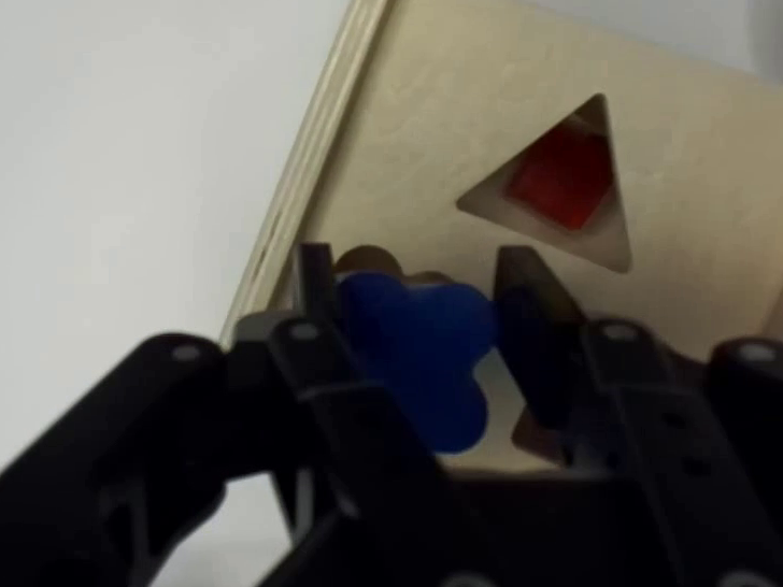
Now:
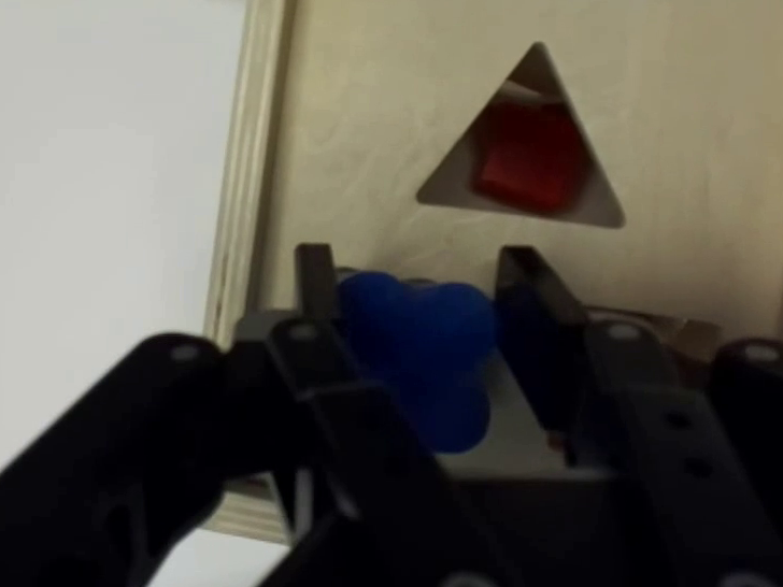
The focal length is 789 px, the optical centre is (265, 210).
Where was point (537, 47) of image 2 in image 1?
[598, 98]
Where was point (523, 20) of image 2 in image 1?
[593, 71]
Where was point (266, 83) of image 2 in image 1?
[351, 70]
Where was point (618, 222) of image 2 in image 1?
[625, 268]
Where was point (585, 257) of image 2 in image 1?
[589, 290]
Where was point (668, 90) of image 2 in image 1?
[703, 165]
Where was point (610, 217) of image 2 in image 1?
[620, 260]
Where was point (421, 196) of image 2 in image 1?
[460, 203]
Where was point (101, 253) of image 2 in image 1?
[154, 165]
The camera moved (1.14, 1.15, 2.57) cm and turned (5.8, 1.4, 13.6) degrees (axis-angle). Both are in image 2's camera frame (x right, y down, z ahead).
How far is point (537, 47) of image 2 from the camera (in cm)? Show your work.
In image 1: (598, 98)
Lens distortion: small
Without the rotation = (598, 98) rotated by (-5.8, -1.4, -13.6) degrees = (546, 108)
Disparity in y = 108 - 47 = 61 px
Pixels from centre = 108 - 210 = -102 px
Depth = (focal length × move down - pixels from centre × move ahead) / disparity = (789 × 1.15 - (-102) × 2.57) / 61 = (907.35 - (-262.14)) / 61 = 1169.49 / 61 = 19.2 cm
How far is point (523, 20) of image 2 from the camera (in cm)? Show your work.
In image 1: (593, 71)
Lens distortion: small
Without the rotation = (593, 71) rotated by (-5.8, -1.4, -13.6) degrees = (534, 84)
Disparity in y = 84 - 20 = 64 px
Pixels from centre = 84 - 210 = -126 px
Depth = (focal length × move down - pixels from centre × move ahead) / disparity = (789 × 1.15 - (-126) × 2.57) / 64 = (907.35 - (-323.82)) / 64 = 1231.17 / 64 = 19.2 cm
